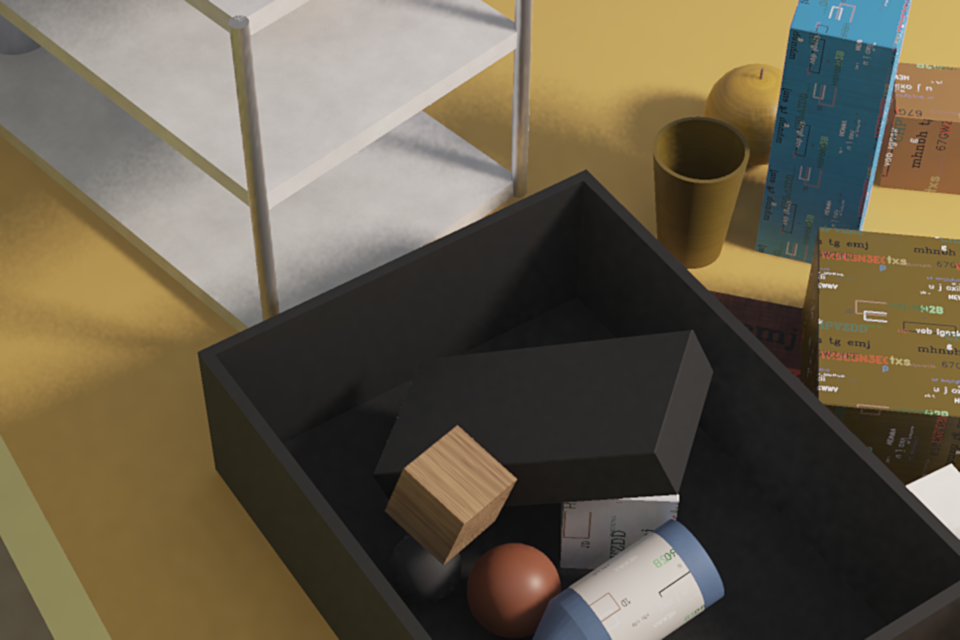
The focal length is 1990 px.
> From this vantage point, how far off is the box at (829, 120) in feet?
4.5 feet
> At what distance from the camera does the cup at (693, 202) appear in feet?
4.6 feet
> is the spot at pixel (46, 87) behind the ball at (512, 589) depth-wise
Write 1 for yes and 0 for no.
1
> Estimate the distance that separates the ball at (512, 589) and the box at (829, 120). In feet, please.
1.3 feet
